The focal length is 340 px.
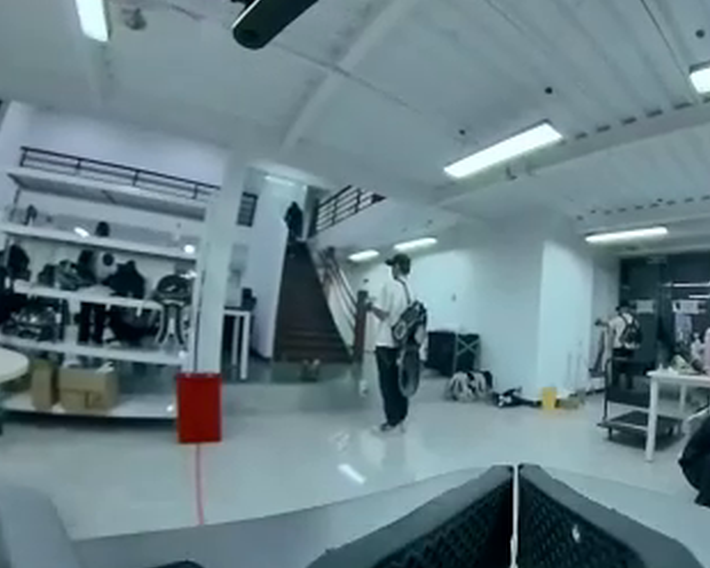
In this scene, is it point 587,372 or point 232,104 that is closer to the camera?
point 232,104

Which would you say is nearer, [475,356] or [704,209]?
[704,209]

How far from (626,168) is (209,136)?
436.7 centimetres

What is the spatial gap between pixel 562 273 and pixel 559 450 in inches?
111.69

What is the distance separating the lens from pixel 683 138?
6.495ft

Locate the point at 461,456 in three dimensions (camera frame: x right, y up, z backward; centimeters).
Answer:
(76.4, -140.6, -253.1)

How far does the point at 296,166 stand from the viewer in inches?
155.33

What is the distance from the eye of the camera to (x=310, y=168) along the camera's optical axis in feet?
13.109

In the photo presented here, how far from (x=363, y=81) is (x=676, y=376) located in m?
3.322

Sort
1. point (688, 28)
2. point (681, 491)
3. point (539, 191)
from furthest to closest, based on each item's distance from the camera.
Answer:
1. point (539, 191)
2. point (681, 491)
3. point (688, 28)

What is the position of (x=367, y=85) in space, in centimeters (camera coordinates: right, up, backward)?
(0.4, 150.2, -257.2)

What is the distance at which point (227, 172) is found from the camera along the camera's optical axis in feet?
12.102

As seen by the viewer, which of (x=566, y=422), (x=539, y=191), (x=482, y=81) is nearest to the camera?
(x=482, y=81)

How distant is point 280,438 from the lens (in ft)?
9.931

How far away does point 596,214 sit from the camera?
163.34 inches

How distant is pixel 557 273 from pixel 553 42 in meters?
3.415

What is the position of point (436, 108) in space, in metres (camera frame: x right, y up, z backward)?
(0.610, 1.547, -2.858)

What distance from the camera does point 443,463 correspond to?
2.420 meters

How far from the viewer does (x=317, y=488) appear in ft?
6.851

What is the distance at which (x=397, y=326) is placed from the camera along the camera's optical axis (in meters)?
3.131

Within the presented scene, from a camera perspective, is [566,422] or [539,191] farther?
[539,191]

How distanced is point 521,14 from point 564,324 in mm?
4099

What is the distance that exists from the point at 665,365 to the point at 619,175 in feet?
7.293
